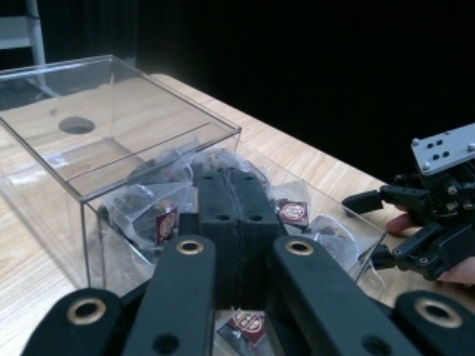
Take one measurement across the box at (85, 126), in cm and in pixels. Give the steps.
Physical size ~ 18.4 cm
Opposite edges: (11, 203), (139, 71)
Apparent size = sqrt((139 - 11)**2 + (203 - 71)**2) = 184 px
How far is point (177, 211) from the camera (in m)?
0.202
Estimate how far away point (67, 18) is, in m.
1.963
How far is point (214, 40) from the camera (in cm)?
116.8
